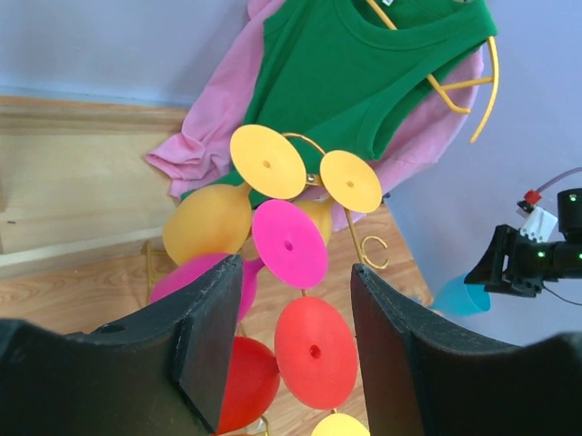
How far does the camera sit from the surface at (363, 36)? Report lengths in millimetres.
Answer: Roughly 459 mm from the viewpoint.
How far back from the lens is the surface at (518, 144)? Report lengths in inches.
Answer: About 29.8 in.
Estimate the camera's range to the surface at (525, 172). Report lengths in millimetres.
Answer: 756 mm from the camera.
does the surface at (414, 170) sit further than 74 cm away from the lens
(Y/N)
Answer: N
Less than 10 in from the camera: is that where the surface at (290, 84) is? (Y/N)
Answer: N
